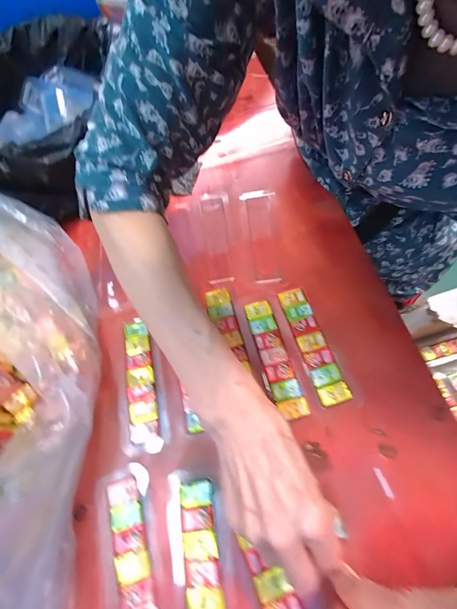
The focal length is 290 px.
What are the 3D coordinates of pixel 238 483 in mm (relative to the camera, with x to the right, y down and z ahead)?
(7, 119, 190)

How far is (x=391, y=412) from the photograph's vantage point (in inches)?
9.96

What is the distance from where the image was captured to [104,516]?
0.796 ft

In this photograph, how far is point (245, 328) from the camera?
0.296 metres

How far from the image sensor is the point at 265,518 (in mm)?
173

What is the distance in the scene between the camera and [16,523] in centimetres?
20.7

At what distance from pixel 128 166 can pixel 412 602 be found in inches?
12.90

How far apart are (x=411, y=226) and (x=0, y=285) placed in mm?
472

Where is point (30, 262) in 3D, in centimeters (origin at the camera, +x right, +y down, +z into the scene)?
(-22.6, -4.8, 32.6)

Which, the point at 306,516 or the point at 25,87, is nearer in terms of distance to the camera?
the point at 306,516

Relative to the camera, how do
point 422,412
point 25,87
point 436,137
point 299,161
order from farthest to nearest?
point 25,87, point 299,161, point 422,412, point 436,137

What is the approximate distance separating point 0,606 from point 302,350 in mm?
289

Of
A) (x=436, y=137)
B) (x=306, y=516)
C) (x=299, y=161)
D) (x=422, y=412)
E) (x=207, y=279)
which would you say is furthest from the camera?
(x=299, y=161)

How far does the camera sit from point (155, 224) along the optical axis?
22.2cm

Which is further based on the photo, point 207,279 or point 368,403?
point 207,279

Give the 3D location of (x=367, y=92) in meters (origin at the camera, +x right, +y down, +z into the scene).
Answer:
(0.101, -0.154, 0.208)

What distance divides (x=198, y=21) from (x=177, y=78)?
0.104 ft

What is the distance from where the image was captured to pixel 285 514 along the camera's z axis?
17.1 centimetres

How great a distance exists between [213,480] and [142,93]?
0.991 ft

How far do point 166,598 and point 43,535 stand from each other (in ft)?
0.342

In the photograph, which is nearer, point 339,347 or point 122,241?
point 122,241

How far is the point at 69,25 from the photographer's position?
411 mm

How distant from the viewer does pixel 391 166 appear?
24.1cm
